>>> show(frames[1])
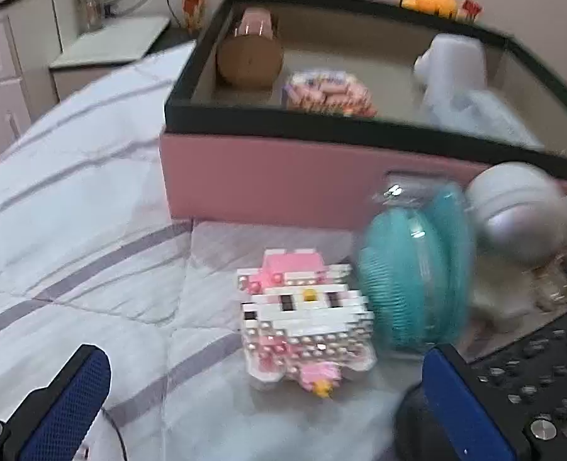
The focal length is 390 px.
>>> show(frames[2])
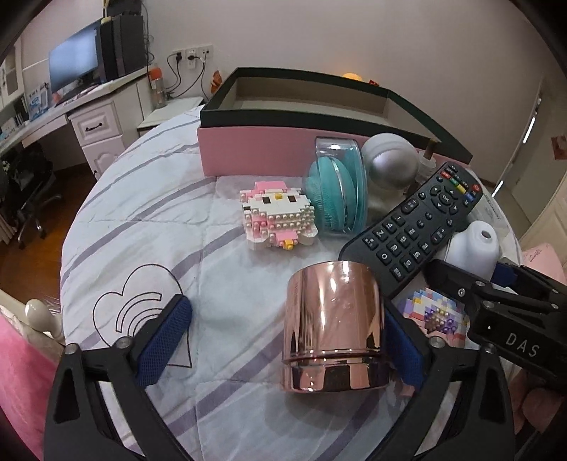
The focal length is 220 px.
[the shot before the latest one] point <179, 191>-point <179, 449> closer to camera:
Point <179, 449>.
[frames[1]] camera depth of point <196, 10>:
1109 millimeters.
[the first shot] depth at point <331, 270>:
147 millimeters.
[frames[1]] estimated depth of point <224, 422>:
114 millimeters.
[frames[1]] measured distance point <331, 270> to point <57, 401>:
105 millimeters.
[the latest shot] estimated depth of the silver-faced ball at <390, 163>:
129 millimeters.
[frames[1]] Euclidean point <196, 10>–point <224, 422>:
1294 millimeters.
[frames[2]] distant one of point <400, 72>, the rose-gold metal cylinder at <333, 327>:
Point <400, 72>.
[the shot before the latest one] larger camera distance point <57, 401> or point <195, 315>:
Point <195, 315>.
